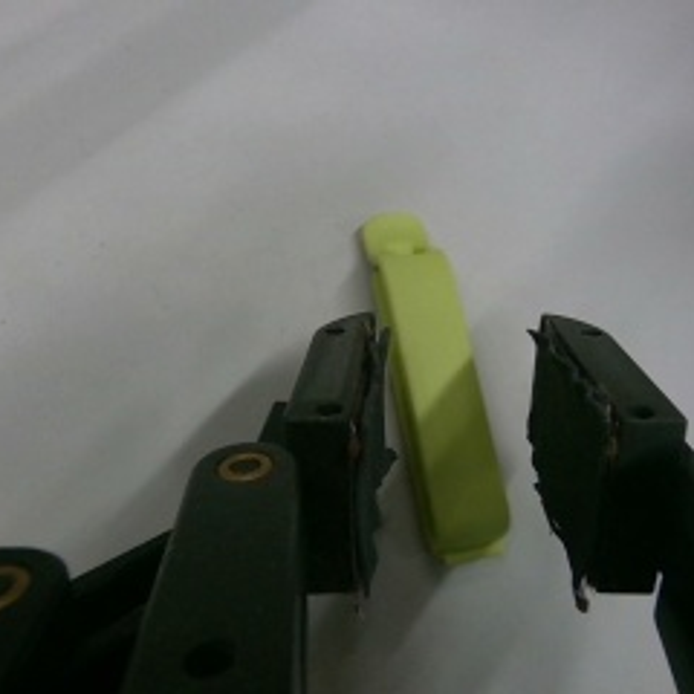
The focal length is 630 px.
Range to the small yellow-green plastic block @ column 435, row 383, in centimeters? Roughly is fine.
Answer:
11 cm
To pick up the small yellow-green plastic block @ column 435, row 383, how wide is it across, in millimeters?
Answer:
14 mm
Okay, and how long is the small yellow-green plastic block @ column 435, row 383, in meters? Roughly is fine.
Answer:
0.07 m
